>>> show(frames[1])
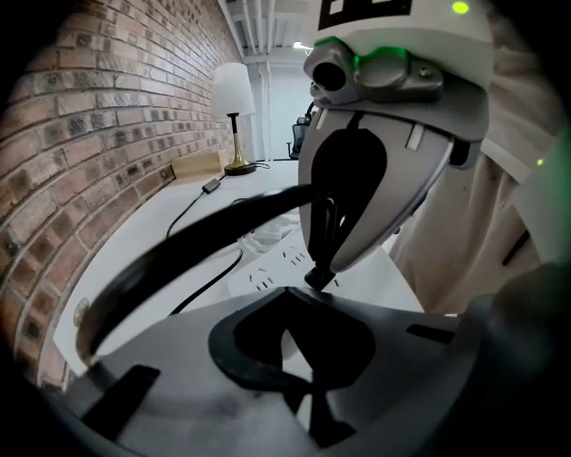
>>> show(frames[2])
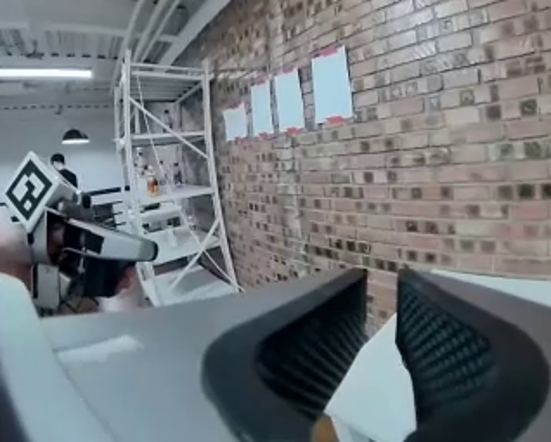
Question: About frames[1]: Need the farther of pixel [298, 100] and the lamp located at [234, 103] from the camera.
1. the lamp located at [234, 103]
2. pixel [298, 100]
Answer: 2

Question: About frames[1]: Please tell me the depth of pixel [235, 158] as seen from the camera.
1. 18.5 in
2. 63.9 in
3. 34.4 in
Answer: 1

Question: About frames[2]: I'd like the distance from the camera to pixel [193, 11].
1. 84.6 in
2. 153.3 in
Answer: 1

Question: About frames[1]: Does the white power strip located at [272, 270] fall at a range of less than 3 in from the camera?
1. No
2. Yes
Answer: 1

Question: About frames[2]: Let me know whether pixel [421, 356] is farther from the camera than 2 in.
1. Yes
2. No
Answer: 1

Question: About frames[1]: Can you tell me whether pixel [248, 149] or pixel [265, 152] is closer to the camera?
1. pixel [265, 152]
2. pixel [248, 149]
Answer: 2

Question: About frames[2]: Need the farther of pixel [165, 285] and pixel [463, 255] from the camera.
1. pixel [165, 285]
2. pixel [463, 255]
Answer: 1

